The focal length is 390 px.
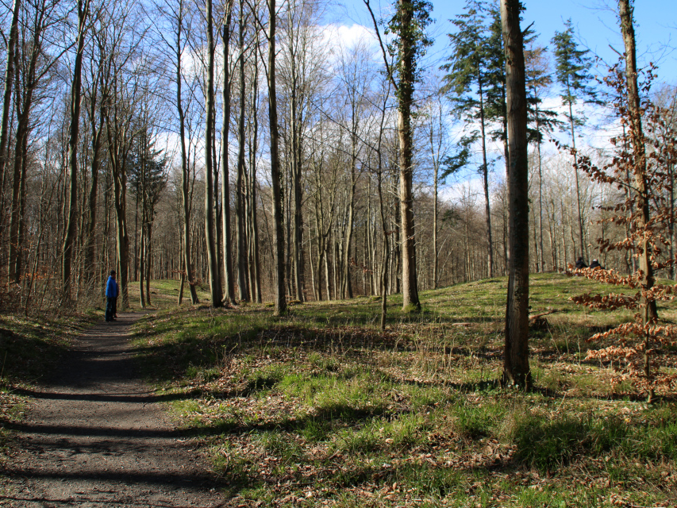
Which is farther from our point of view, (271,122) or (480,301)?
(480,301)

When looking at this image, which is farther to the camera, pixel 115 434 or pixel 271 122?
pixel 271 122

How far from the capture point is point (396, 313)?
12607 millimetres

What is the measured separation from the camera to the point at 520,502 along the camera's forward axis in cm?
326

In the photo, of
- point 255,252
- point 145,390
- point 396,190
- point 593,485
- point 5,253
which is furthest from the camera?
point 255,252

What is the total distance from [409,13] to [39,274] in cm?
1410

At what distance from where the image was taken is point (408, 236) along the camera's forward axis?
12115mm

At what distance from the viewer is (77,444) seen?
15.1ft

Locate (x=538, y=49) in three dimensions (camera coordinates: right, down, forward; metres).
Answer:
(13.12, -13.40, 25.90)

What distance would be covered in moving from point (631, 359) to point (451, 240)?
44.7 m

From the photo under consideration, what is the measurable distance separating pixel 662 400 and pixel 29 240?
710 inches

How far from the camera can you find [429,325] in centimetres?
983

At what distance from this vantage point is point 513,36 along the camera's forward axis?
216 inches

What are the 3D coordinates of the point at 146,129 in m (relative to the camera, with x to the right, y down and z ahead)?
(-12.36, -7.99, 25.44)

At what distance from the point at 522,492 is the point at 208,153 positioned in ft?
59.1

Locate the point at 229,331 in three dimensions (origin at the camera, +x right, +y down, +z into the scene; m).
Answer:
(-2.54, 1.81, 9.24)

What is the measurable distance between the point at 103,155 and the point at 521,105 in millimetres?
27372

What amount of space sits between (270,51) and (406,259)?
25.3 feet

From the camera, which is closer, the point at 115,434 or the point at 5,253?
the point at 115,434

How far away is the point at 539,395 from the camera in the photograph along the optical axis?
207 inches

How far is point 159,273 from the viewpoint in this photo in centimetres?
5537

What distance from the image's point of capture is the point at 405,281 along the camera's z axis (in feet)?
41.7

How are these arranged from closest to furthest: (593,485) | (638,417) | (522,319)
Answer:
(593,485) < (638,417) < (522,319)
